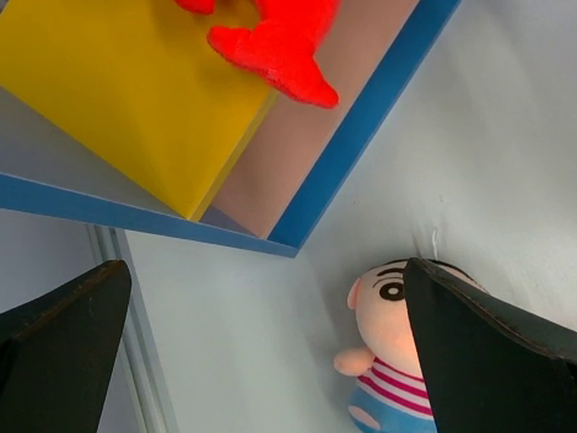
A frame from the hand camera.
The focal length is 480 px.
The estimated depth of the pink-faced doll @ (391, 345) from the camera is 40 cm.
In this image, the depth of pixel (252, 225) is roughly 39 cm.
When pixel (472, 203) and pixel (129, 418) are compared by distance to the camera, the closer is pixel (472, 203).
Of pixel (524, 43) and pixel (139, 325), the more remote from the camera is pixel (139, 325).
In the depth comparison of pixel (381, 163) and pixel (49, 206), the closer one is pixel (49, 206).
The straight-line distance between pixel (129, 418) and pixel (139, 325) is 11 cm.
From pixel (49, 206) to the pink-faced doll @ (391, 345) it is 31 cm.
